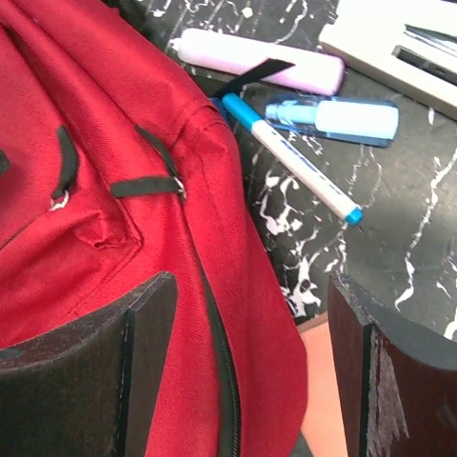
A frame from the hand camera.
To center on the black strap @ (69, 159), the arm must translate left.
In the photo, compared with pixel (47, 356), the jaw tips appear higher.
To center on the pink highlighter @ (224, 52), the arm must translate left.
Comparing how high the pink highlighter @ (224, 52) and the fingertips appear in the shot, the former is higher.
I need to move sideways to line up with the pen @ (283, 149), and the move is 1.8 centimeters right.
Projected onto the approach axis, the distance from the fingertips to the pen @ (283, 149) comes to 13.3 centimeters.
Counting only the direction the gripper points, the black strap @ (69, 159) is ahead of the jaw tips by 10.2 centimeters.
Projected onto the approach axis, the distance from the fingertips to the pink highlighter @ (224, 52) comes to 18.7 centimeters.
